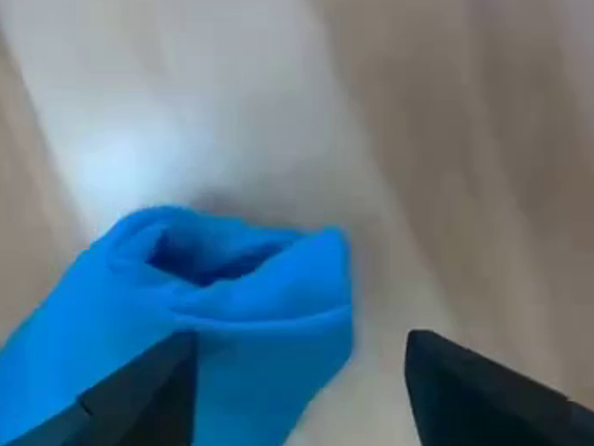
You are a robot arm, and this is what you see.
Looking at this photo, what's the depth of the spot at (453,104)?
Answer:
0.172m
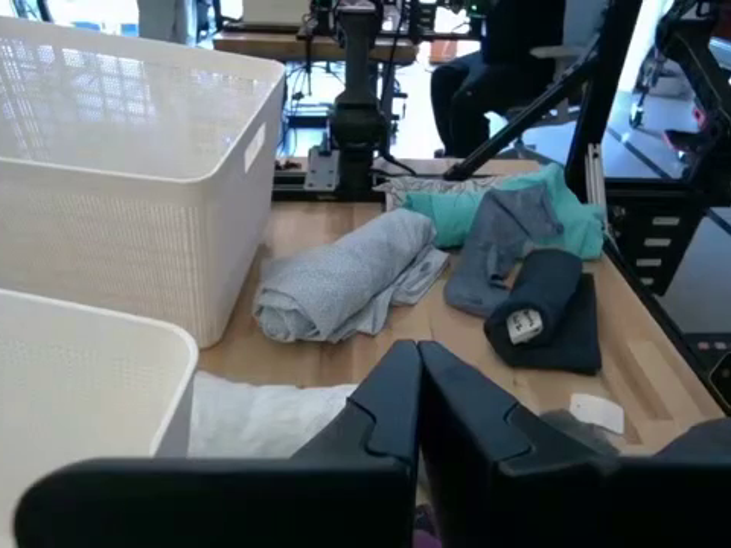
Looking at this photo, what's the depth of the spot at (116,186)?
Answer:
0.376m
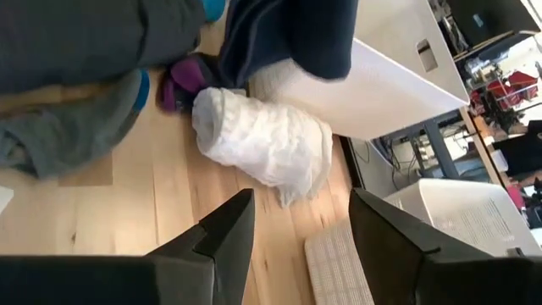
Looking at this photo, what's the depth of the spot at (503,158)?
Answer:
2.448m
